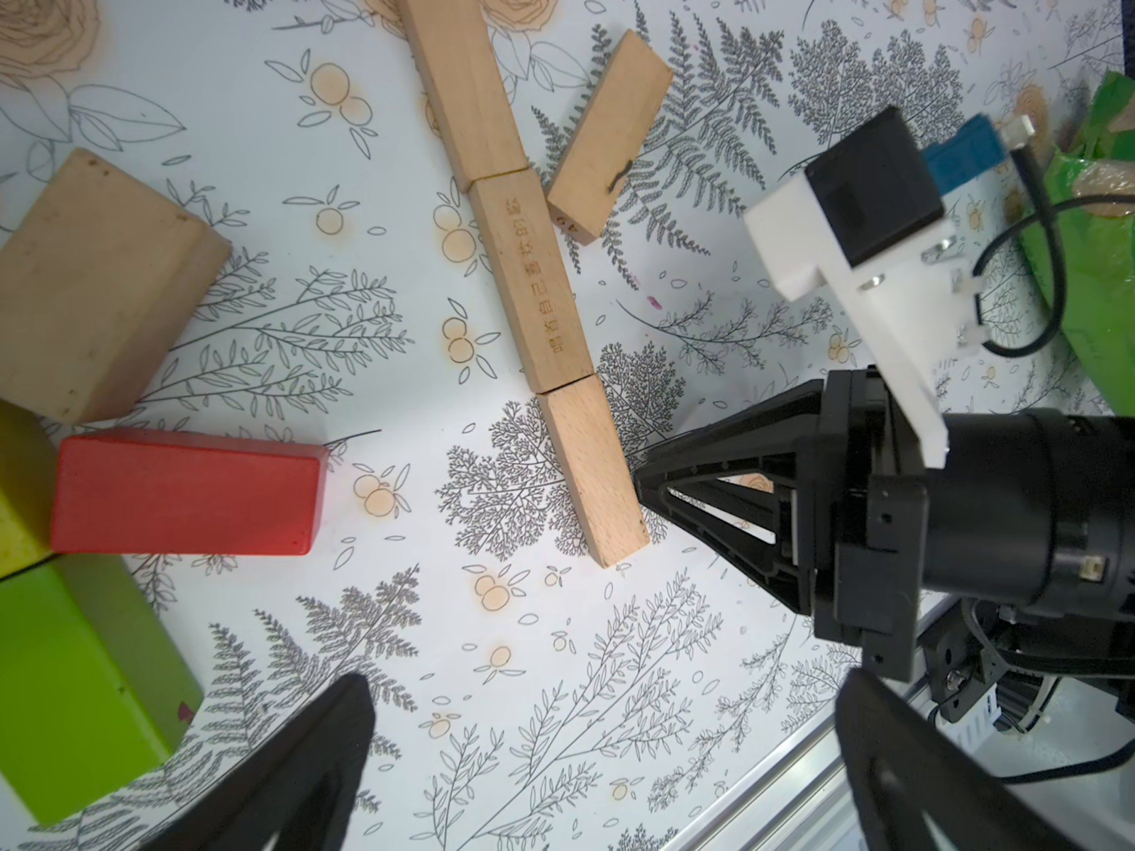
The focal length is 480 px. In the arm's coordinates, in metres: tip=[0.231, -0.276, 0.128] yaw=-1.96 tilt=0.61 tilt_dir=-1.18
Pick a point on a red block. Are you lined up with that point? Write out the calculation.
Red block: at (152, 491)
Going straight down, the gripper lands at: (477, 541)
Offset right in the image ≈ -0.092 m
Offset up in the image ≈ 0.032 m
Image right, in the arm's axes = (cos(yaw), sin(yaw)) = (cos(-1.96), sin(-1.96)) = (-0.379, -0.925)
Image up, in the arm's axes = (-sin(yaw), cos(yaw)) = (0.925, -0.379)
Move = offset right * image right + offset up * image up = -0.092 * (-0.379, -0.925) + 0.032 * (0.925, -0.379) = (0.064, 0.073) m
Target = tip + move = (0.231, -0.276) + (0.064, 0.073) = (0.295, -0.203) m
Distance to move = sqrt(0.064^2 + 0.073^2) = 0.097 m
Lined up (within 0.02 m)? 0.097 >= 0.02, so no
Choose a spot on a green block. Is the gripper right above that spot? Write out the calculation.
Green block: at (53, 660)
Going straight down, the gripper lands at: (477, 541)
Offset right in the image ≈ -0.113 m
Offset up in the image ≈ -0.007 m
Image right, in the arm's axes = (cos(yaw), sin(yaw)) = (cos(-1.96), sin(-1.96)) = (-0.379, -0.925)
Image up, in the arm's axes = (-sin(yaw), cos(yaw)) = (0.925, -0.379)
Move = offset right * image right + offset up * image up = -0.113 * (-0.379, -0.925) + (-0.007) * (0.925, -0.379) = (0.036, 0.107) m
Target = tip + move = (0.231, -0.276) + (0.036, 0.107) = (0.267, -0.169) m
Distance to move = sqrt(0.036^2 + 0.107^2) = 0.113 m
Lined up (within 0.02 m)? 0.113 >= 0.02, so no
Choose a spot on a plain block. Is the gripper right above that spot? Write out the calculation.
Plain block: at (72, 320)
Going straight down, the gripper lands at: (477, 541)
Offset right in the image ≈ -0.104 m
Offset up in the image ≈ 0.073 m
Image right, in the arm's axes = (cos(yaw), sin(yaw)) = (cos(-1.96), sin(-1.96)) = (-0.379, -0.925)
Image up, in the arm's axes = (-sin(yaw), cos(yaw)) = (0.925, -0.379)
Move = offset right * image right + offset up * image up = -0.104 * (-0.379, -0.925) + 0.073 * (0.925, -0.379) = (0.107, 0.069) m
Target = tip + move = (0.231, -0.276) + (0.107, 0.069) = (0.338, -0.207) m
Distance to move = sqrt(0.107^2 + 0.069^2) = 0.127 m
Lined up (within 0.02 m)? 0.127 >= 0.02, so no
